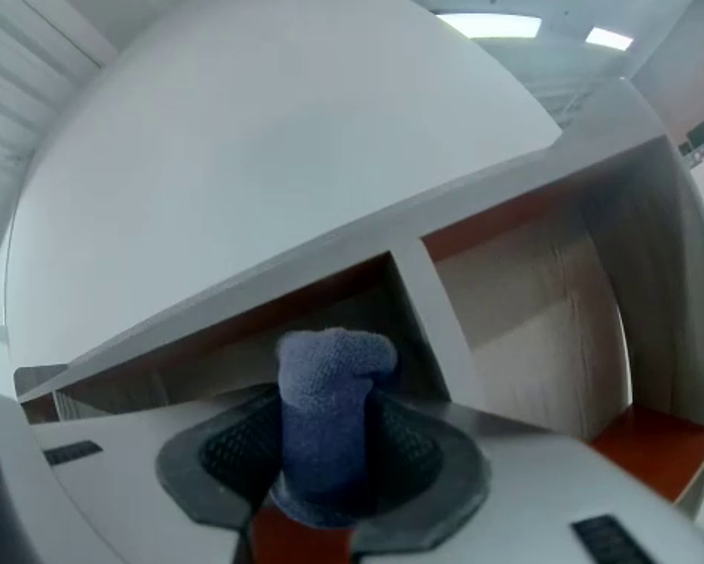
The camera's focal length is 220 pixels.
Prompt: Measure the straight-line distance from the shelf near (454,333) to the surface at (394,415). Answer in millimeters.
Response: 39 mm

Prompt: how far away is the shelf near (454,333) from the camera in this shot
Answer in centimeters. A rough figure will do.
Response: 7 cm

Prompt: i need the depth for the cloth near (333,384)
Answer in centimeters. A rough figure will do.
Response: 8 cm

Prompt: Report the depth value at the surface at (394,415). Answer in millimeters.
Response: 80 mm

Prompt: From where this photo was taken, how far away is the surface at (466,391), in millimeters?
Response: 69 mm

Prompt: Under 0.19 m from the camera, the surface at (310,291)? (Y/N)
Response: Y

